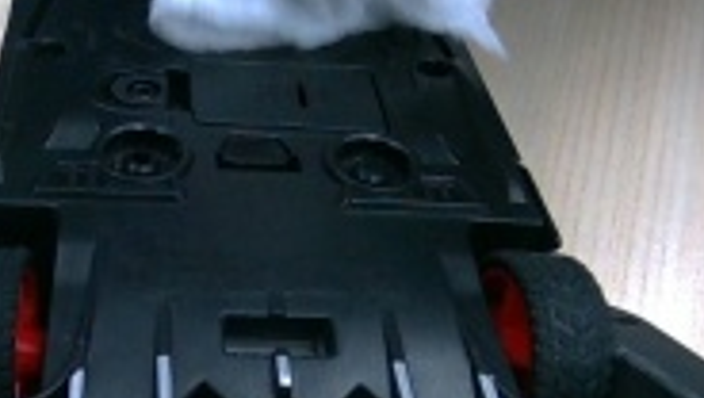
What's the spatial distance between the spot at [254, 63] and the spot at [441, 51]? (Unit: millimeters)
25
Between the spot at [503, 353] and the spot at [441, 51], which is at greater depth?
spot at [441, 51]
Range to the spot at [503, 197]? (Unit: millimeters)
92
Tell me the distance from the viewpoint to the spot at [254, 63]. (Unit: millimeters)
105
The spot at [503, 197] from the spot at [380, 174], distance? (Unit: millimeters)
13
